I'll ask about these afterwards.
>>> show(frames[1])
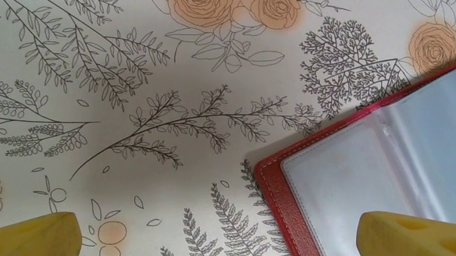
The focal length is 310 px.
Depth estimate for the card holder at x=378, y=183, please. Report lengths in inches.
6.7 inches

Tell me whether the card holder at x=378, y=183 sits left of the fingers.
No

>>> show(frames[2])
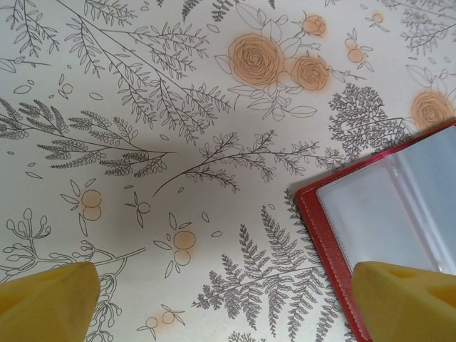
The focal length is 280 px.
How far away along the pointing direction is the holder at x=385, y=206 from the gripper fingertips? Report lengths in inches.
3.7 inches

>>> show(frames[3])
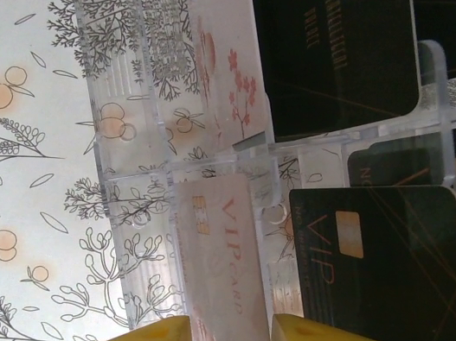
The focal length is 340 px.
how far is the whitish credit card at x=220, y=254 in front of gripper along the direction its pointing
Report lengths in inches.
0.2 inches

